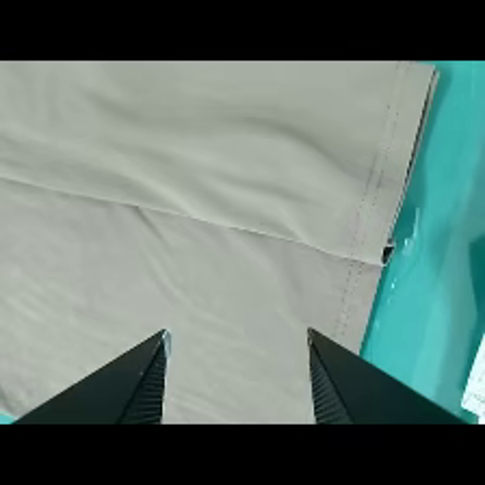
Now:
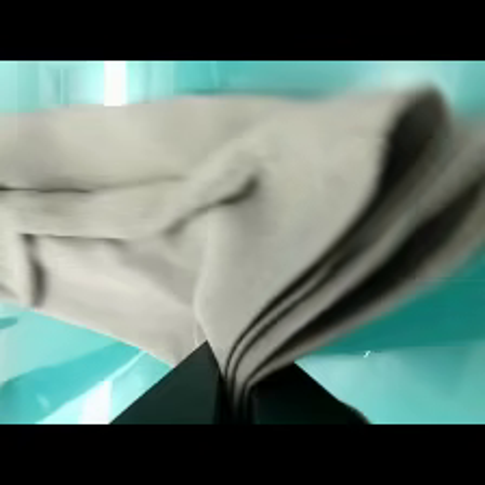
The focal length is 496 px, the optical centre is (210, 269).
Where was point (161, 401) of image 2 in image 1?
on the gripper
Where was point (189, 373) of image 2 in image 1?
on the gripper
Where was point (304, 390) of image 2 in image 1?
on the gripper
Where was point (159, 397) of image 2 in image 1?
on the gripper
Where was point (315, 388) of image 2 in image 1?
on the gripper
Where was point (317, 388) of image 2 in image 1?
on the gripper
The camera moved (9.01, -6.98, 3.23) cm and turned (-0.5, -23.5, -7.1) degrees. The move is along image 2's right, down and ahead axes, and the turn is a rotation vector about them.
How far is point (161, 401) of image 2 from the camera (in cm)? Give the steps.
Same point in image 1: it moves with the camera, so can't triangulate
Depth ≈ 11.4 cm
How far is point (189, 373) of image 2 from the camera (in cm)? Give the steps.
Same point in image 1: it moves with the camera, so can't triangulate
Depth ≈ 13.0 cm
